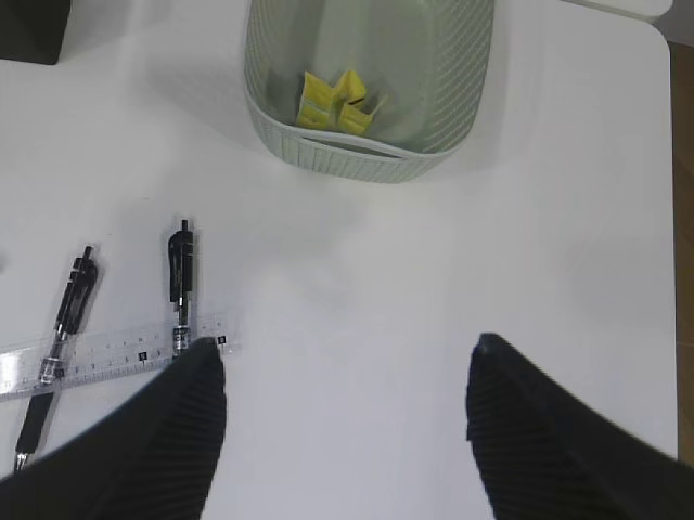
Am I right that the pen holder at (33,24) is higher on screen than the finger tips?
Yes.
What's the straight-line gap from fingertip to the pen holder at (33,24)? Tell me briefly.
roughly 35.6 cm
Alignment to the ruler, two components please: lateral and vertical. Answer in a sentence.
Move the gripper 14.9 cm to the left and 13.7 cm down.
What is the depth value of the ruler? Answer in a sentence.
The depth is 34.2 cm.
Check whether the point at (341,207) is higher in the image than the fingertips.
Yes.
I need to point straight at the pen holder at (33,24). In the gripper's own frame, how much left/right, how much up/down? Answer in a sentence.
The in-plane displacement from the gripper axis to the pen holder at (33,24) amounts to 20.1 cm to the left and 5.7 cm up.
